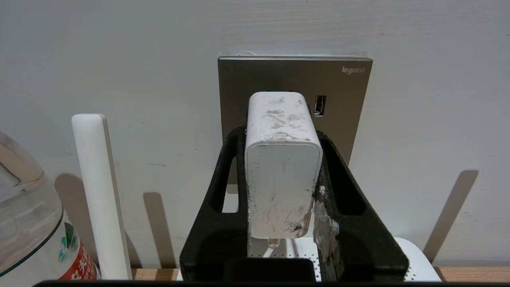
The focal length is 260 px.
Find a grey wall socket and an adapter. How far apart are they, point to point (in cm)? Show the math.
Grey wall socket: at (342, 92), depth: about 15.6 cm
Adapter: at (283, 167), depth: about 9.9 cm
Gap in the image plane: about 5.8 cm
Depth gap = 15.6 - 9.9 = 5.7 cm
Total distance = sqrt(gap in the image plane^2 + depth gap^2) = sqrt(5.8^2 + 5.7^2) = 8.1 cm
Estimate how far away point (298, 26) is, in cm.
14.7
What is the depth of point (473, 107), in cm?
16.9
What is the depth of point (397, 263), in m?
0.066
